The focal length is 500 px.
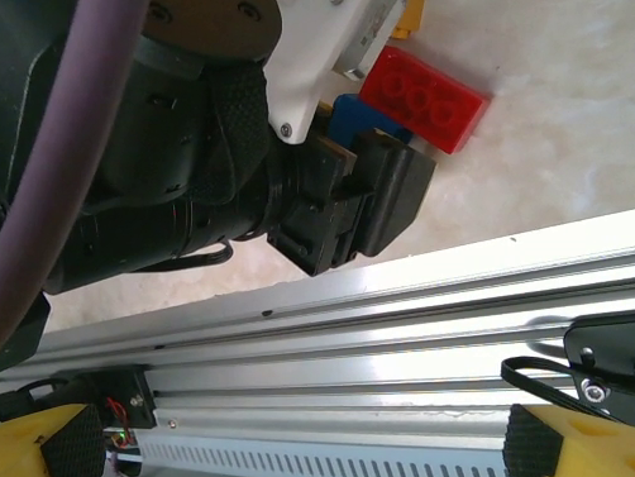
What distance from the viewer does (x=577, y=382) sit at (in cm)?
27.3

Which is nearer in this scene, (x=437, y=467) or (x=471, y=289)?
(x=471, y=289)

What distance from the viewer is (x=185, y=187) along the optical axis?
0.138 m

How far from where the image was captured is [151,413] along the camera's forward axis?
0.513 metres

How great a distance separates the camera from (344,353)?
1.206 ft

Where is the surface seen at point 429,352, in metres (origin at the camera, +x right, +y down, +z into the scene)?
(0.073, 0.075, 0.328)

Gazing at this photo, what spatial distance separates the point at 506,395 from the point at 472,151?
14.9 cm

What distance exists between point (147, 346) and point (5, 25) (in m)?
0.461

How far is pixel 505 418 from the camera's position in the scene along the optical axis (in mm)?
307

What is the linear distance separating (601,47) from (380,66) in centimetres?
10.5

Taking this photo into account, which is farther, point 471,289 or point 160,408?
point 160,408

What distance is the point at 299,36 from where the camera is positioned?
191mm

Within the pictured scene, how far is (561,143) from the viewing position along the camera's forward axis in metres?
0.256

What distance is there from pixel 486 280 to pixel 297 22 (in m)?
0.185

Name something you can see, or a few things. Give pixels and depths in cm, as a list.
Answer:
- aluminium rail [404, 351]: 33.9 cm

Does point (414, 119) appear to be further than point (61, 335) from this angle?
No

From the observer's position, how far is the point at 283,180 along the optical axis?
211 millimetres

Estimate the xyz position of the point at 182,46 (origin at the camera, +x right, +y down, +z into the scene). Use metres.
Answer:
(-0.028, -0.039, 0.101)
